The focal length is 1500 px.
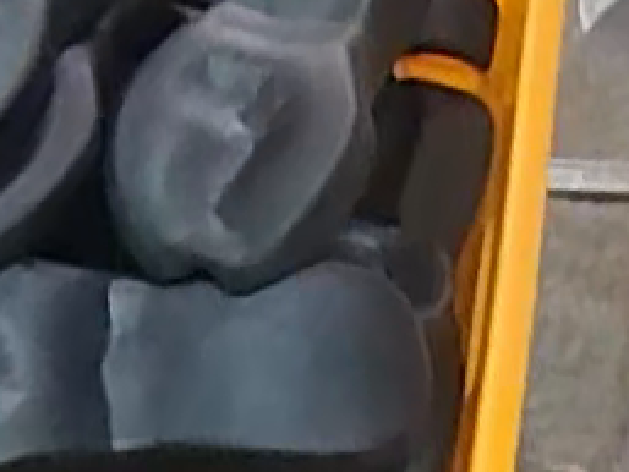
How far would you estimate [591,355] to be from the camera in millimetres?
1123

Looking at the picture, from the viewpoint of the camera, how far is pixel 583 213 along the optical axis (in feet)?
3.89

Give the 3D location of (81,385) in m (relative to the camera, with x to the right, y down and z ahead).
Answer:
(-0.094, 0.061, 0.607)

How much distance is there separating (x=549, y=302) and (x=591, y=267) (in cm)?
5.0

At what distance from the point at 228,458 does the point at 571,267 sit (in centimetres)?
61.3

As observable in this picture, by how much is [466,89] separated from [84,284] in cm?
30.7

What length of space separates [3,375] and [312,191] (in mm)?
145

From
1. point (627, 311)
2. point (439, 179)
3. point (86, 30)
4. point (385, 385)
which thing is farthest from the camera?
point (627, 311)

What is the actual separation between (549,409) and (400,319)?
0.52m

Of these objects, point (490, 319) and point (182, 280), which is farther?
point (490, 319)

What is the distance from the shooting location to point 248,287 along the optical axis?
61.4cm

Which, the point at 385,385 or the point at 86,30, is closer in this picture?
the point at 385,385

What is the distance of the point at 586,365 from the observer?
1.12m

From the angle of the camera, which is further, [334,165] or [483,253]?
[483,253]

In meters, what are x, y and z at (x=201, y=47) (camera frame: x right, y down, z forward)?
(-0.053, -0.088, 0.699)

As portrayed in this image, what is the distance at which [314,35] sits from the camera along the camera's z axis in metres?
0.70

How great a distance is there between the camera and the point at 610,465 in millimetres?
1075

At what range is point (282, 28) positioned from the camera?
711mm

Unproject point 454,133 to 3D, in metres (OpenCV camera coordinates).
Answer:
(0.076, -0.056, 0.822)

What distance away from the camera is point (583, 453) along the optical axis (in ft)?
3.55

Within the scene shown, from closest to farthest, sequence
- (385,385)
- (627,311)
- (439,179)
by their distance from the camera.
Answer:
(385,385)
(439,179)
(627,311)

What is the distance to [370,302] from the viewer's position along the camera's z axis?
611mm

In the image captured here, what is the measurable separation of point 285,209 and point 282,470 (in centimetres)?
10.7
